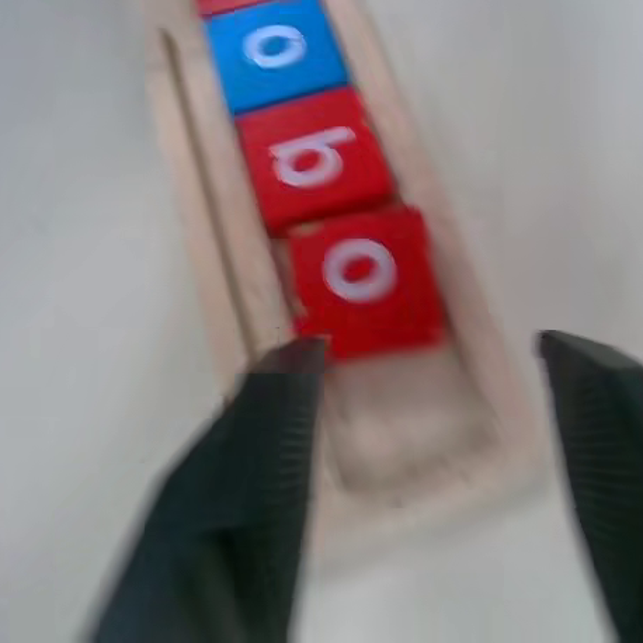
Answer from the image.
Input: which way does the red block seen at (362, 274) move in the image to get to the blue block seen at (275, 49), up or down?
Output: Up.
Input: width of the red block seen at (362, 274) more than 0.07m?
Output: No.
Input: In the robot's view, is the blue block seen at (275, 49) narrower than 0.019m?
Output: No.
